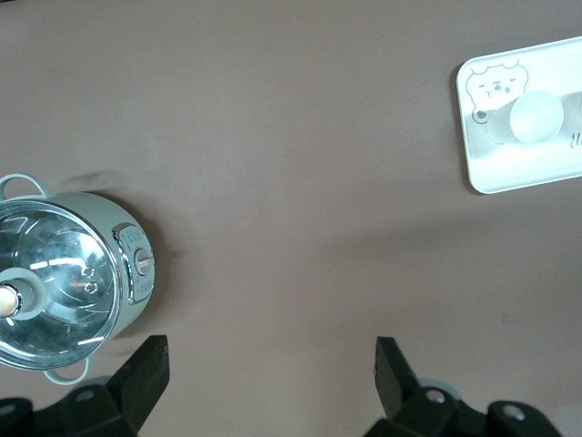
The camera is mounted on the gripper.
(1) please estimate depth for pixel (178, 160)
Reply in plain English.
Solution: Close to 593 millimetres.
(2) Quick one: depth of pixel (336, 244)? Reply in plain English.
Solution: Pixel (336, 244) sits about 609 millimetres away.
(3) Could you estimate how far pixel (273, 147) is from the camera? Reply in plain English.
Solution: Estimated at 589 millimetres.
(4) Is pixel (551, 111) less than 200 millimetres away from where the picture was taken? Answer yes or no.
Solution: No.
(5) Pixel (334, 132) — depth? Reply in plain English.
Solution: Around 586 millimetres.
